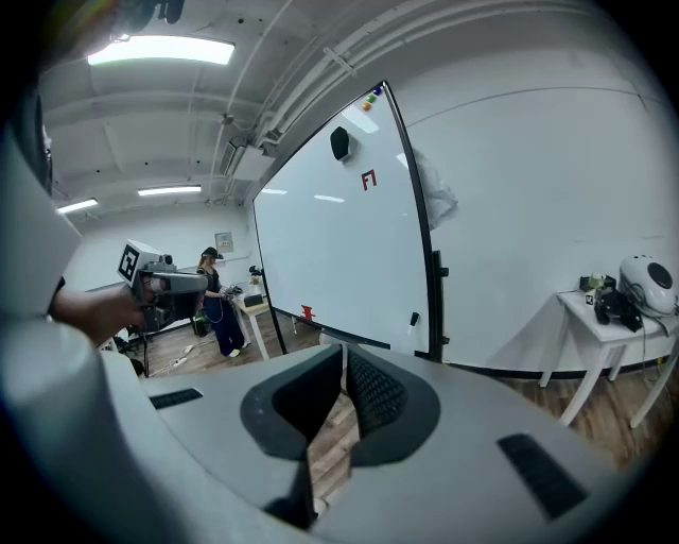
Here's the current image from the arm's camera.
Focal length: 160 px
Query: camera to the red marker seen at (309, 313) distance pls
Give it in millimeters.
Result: 859
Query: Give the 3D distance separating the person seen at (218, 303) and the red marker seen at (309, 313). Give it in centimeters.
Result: 177.3
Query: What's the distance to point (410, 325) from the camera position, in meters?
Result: 0.450
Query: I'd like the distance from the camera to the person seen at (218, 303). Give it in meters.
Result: 1.807
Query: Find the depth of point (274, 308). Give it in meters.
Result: 1.239
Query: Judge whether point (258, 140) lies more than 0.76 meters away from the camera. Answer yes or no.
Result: Yes
